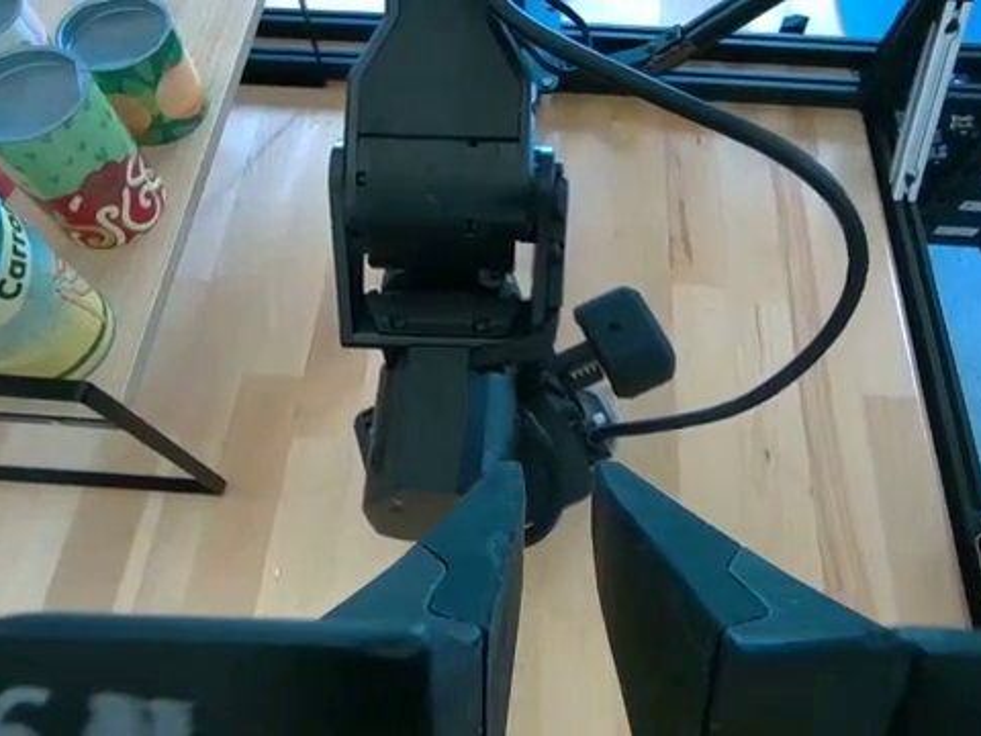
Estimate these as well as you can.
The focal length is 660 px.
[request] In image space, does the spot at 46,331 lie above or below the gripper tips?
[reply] above
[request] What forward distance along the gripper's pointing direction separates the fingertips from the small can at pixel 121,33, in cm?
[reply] approximately 32.6 cm
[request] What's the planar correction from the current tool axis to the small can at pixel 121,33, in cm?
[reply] 22.6 cm to the left, 11.2 cm up
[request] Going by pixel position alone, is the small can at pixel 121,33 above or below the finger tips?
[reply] above
